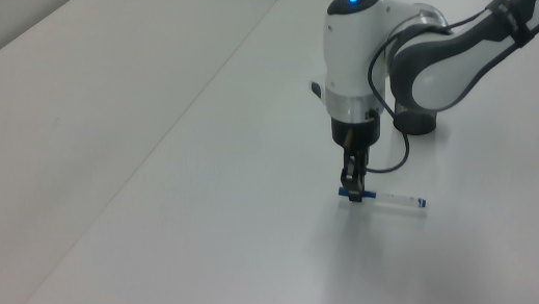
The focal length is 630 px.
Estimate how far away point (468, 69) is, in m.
0.775
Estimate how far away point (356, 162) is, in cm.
96.5
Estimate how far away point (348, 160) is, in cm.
97.1
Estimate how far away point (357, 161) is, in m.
0.965
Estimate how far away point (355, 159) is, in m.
0.964
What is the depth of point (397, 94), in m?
0.812
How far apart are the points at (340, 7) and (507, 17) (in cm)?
20.8
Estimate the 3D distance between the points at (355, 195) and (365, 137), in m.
0.131
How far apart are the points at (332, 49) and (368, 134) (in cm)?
15.5
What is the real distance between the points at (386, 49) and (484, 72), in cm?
13.6
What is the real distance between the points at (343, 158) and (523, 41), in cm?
33.2
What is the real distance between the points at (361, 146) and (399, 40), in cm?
18.7
